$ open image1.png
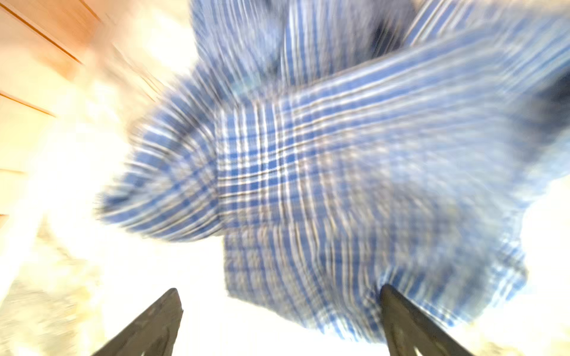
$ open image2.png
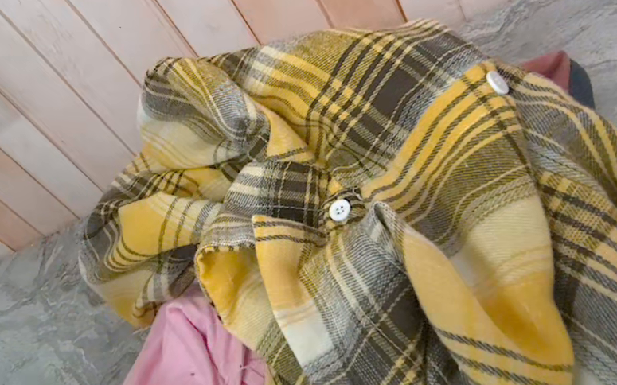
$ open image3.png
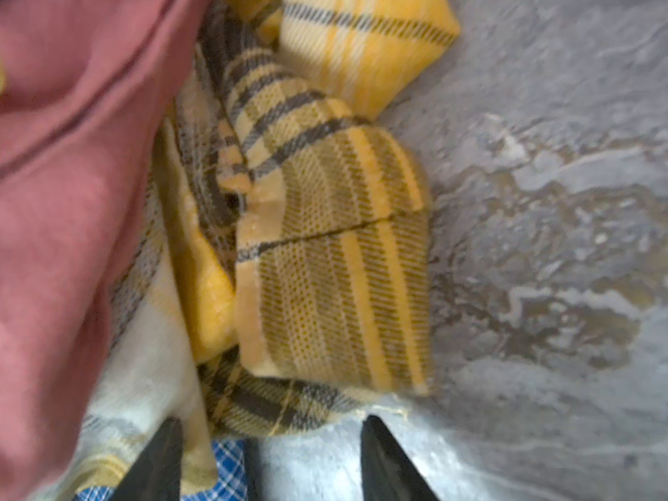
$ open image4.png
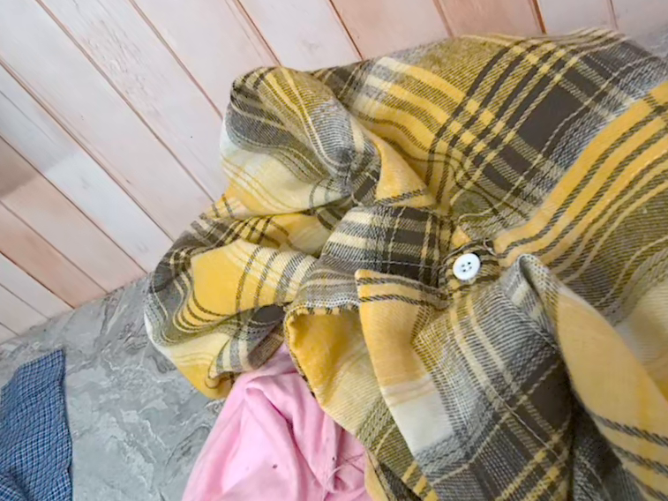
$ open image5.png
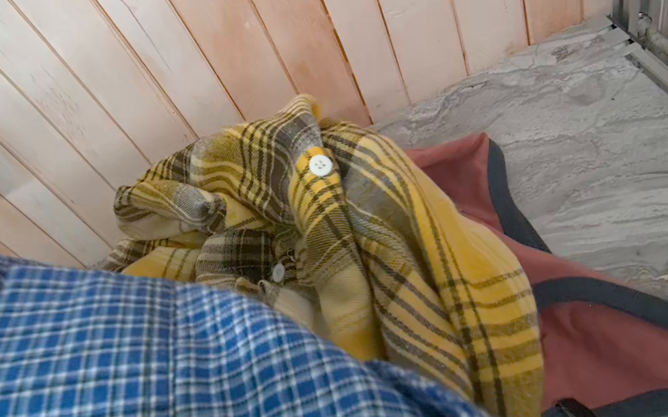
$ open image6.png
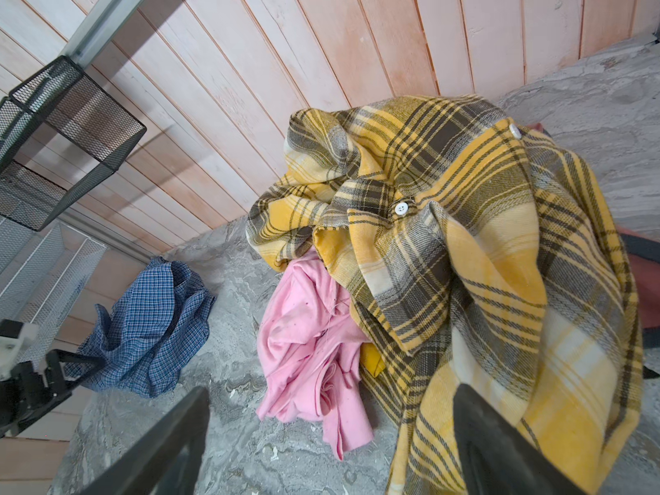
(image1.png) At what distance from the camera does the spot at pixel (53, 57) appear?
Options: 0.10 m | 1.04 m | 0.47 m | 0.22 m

0.22 m

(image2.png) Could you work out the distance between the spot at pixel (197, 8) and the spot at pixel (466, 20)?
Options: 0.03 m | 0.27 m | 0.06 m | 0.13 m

0.27 m

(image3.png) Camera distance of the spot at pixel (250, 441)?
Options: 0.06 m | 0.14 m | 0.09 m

0.14 m

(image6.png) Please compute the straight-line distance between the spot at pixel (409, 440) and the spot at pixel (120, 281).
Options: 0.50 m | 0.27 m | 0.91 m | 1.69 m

0.91 m

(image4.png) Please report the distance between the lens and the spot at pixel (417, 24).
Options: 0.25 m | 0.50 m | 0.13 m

0.50 m

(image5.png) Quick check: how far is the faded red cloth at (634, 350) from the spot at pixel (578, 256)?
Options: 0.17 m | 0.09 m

0.09 m

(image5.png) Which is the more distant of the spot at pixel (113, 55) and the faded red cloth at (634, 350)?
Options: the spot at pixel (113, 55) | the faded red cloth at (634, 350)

the spot at pixel (113, 55)

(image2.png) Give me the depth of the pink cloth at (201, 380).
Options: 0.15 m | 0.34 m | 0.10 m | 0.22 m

0.34 m

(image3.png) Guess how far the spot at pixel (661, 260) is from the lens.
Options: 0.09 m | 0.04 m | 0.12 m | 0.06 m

0.09 m

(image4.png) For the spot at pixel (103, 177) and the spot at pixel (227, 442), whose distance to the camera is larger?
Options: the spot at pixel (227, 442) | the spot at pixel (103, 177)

the spot at pixel (103, 177)

